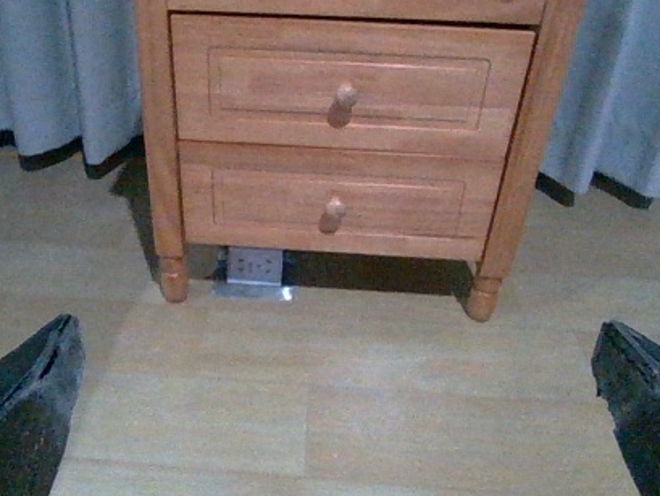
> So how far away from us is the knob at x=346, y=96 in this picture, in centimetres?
64 cm
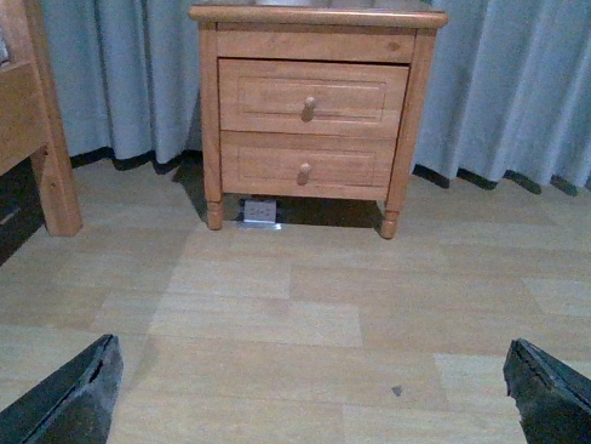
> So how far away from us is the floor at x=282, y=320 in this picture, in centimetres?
89 cm
